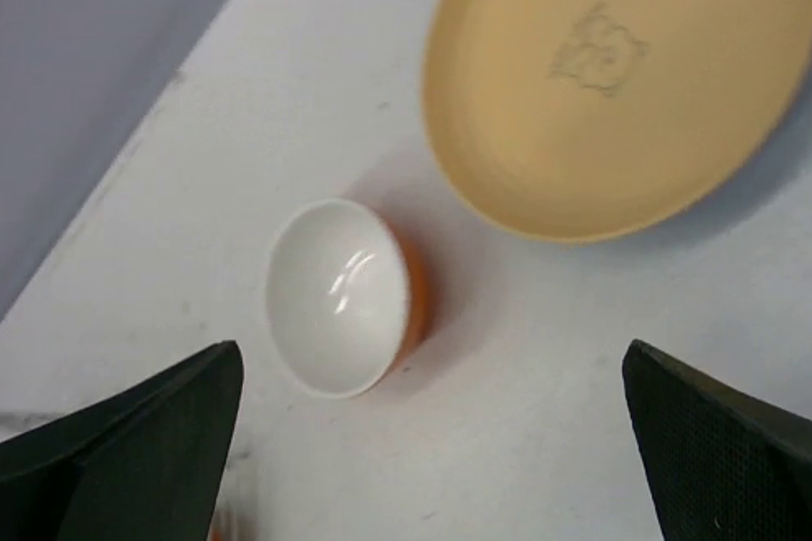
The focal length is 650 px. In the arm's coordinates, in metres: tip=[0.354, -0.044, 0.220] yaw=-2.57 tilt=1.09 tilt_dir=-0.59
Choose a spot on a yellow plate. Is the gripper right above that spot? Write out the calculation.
Yellow plate: pixel (631, 15)
Where the gripper would land: (687, 320)
Gap right in the picture ≈ -0.012 m
Gap up in the picture ≈ 0.142 m
Picture right, in the arm's axes = (cos(yaw), sin(yaw)) = (cos(-2.57), sin(-2.57)) = (-0.841, -0.541)
Picture up, in the arm's axes = (-sin(yaw), cos(yaw)) = (0.541, -0.841)
Move = gap right × picture right + gap up × picture up = -0.012 × (-0.841, -0.541) + 0.142 × (0.541, -0.841) = (0.087, -0.113) m
New position = tip + move = (0.354, -0.044) + (0.087, -0.113) = (0.441, -0.157) m
Length of the move = √(0.087² + (-0.113)²) = 0.143 m
Lined up (within 0.02 m)? 0.143 ≥ 0.02, so no
